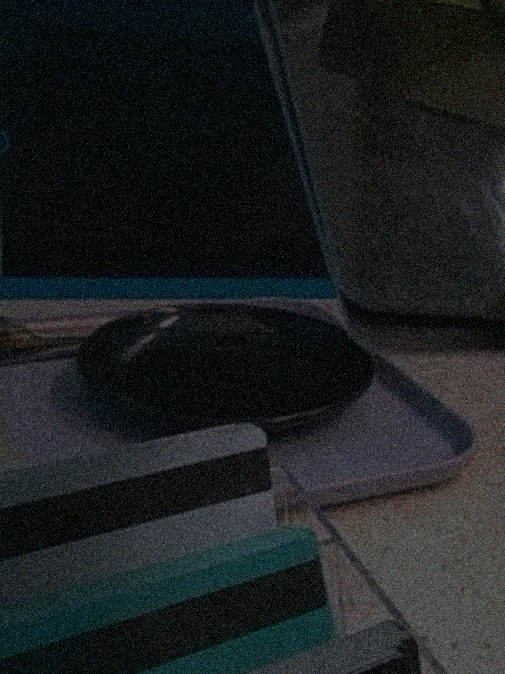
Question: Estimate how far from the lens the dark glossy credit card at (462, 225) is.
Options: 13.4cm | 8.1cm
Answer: 8.1cm

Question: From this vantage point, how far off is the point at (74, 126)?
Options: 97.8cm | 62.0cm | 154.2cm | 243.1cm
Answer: 62.0cm

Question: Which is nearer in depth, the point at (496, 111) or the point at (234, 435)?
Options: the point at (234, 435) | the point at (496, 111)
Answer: the point at (496, 111)

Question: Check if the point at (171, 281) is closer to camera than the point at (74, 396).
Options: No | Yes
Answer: No

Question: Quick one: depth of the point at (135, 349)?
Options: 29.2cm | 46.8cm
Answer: 46.8cm

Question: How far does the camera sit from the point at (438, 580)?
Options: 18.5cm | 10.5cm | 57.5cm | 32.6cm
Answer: 32.6cm

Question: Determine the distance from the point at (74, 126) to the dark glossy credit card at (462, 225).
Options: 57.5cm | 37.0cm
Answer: 57.5cm

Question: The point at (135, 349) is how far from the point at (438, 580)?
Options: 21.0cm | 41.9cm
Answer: 21.0cm

